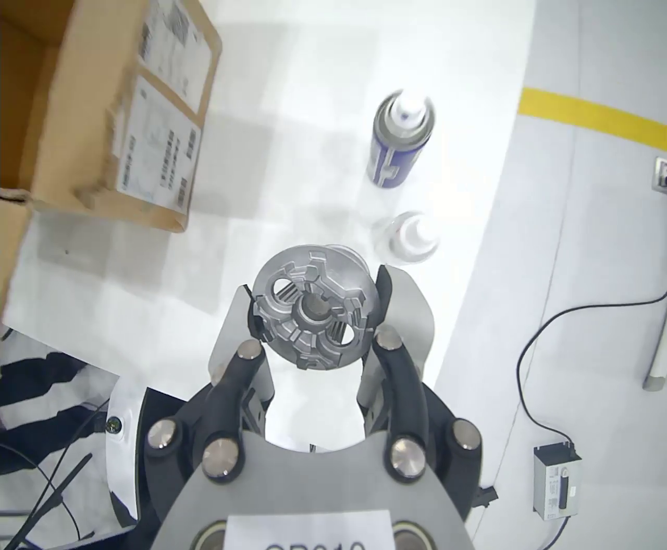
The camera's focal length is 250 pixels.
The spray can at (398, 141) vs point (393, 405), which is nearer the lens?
point (393, 405)
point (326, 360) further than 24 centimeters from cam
no
